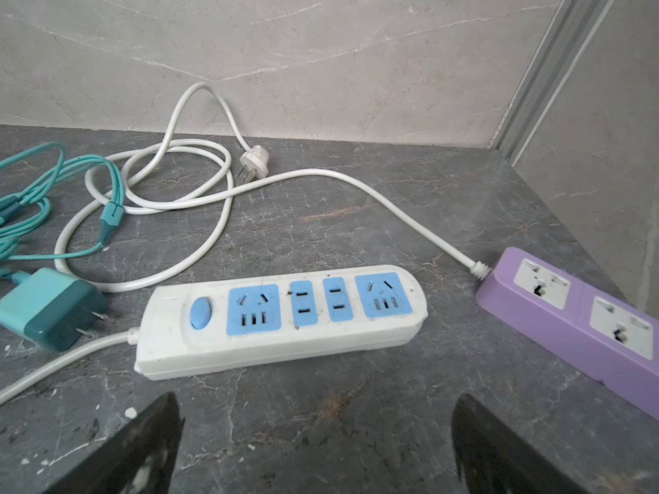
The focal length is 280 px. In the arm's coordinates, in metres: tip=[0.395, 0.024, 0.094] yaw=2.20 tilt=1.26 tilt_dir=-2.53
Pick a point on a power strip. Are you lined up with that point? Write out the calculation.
Power strip: at (213, 326)
Spot straight below the gripper: (306, 460)
Gap right in the picture ≈ -0.062 m
Gap up in the picture ≈ 0.061 m
Picture right, in the arm's axes = (cos(yaw), sin(yaw)) = (cos(2.20), sin(2.20)) = (-0.589, 0.808)
Picture up, in the arm's axes = (-sin(yaw), cos(yaw)) = (-0.808, -0.589)
Move = gap right × picture right + gap up × picture up = -0.062 × (-0.589, 0.808) + 0.061 × (-0.808, -0.589) = (-0.013, -0.086) m
Target = tip + move = (0.395, 0.024) + (-0.013, -0.086) = (0.382, -0.062) m
Distance to move = √((-0.013)² + (-0.086)²) = 0.087 m
Lined up (within 0.02 m)? 0.087 ≥ 0.02, so no
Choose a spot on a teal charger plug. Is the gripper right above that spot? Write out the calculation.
Teal charger plug: at (53, 304)
Spot straight below the gripper: (306, 460)
Gap right in the picture ≈ -0.168 m
Gap up in the picture ≈ 0.074 m
Picture right, in the arm's axes = (cos(yaw), sin(yaw)) = (cos(2.20), sin(2.20)) = (-0.589, 0.808)
Picture up, in the arm's axes = (-sin(yaw), cos(yaw)) = (-0.808, -0.589)
Move = gap right × picture right + gap up × picture up = -0.168 × (-0.589, 0.808) + 0.074 × (-0.808, -0.589) = (0.039, -0.179) m
Target = tip + move = (0.395, 0.024) + (0.039, -0.179) = (0.434, -0.155) m
Distance to move = √(0.039² + (-0.179)²) = 0.183 m
Lined up (within 0.02 m)? 0.183 ≥ 0.02, so no
